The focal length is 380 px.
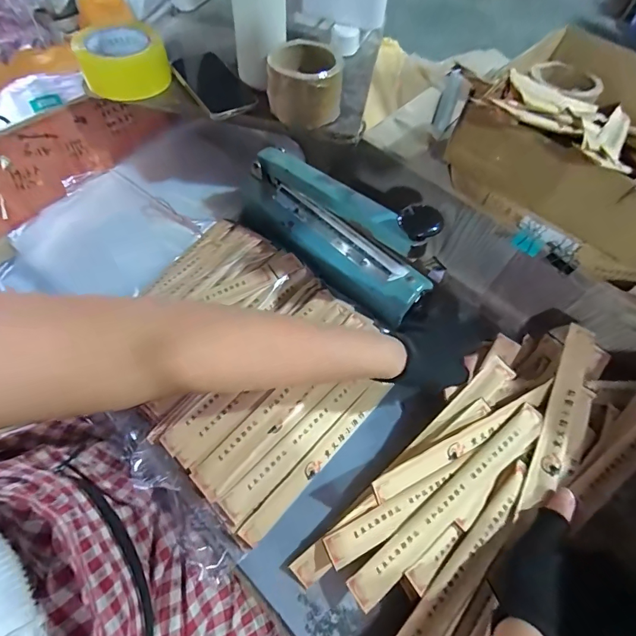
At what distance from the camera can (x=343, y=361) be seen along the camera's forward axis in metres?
0.335

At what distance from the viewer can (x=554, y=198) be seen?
1.411 feet

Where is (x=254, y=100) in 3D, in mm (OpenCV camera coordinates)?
(-85, -293, 510)

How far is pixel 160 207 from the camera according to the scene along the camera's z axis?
55.9 centimetres

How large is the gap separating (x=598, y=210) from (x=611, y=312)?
121mm

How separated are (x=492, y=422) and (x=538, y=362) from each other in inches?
4.91

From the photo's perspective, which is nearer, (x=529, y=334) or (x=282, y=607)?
(x=282, y=607)

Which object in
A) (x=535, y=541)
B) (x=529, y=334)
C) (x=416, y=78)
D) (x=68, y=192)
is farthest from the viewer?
(x=416, y=78)

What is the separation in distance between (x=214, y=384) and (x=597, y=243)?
44.7 centimetres

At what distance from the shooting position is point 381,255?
461mm

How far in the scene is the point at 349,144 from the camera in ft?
1.713

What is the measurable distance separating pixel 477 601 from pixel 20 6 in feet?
6.719

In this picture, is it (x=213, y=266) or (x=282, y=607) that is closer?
(x=282, y=607)

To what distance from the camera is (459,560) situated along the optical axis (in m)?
0.358

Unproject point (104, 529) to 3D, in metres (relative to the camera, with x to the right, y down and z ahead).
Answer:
(-0.212, 0.210, 0.375)

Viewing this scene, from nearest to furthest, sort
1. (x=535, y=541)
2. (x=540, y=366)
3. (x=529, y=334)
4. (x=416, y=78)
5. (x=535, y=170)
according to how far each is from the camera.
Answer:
(x=535, y=541) < (x=535, y=170) < (x=540, y=366) < (x=529, y=334) < (x=416, y=78)

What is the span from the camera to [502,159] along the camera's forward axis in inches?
17.70

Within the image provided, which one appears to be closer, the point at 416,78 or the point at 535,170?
the point at 535,170

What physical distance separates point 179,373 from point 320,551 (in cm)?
24.1

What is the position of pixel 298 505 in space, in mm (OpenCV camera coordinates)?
(-21, 205, 413)

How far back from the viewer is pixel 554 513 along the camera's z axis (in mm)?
348

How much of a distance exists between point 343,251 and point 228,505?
31.9cm

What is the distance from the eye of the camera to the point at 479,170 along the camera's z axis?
48.4 cm
